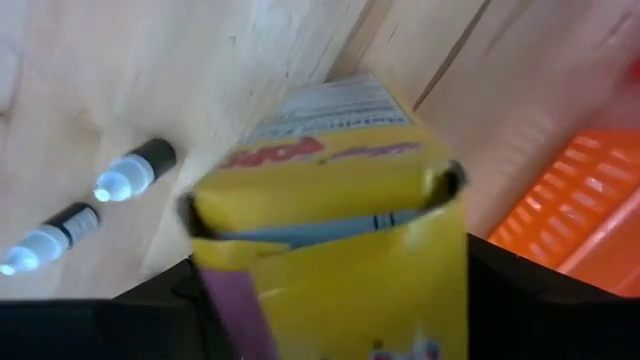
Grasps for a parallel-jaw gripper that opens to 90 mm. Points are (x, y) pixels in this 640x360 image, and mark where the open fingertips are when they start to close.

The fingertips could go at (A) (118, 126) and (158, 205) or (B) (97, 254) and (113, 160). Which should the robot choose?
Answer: A

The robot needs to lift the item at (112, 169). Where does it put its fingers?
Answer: [[126, 114], [165, 211]]

